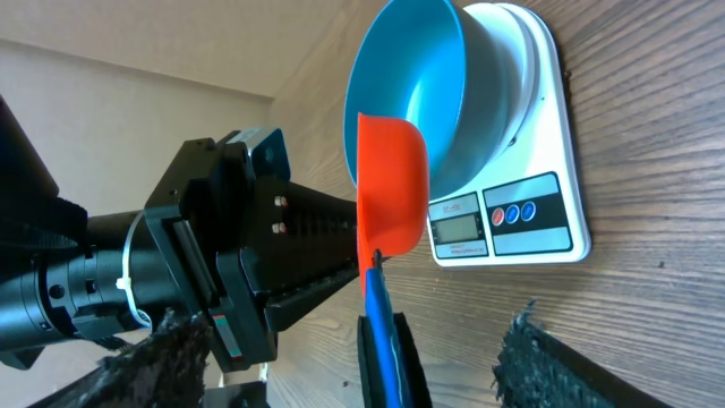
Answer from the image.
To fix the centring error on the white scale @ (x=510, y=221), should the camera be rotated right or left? right
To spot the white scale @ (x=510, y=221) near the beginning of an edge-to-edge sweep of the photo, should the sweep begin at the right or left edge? right
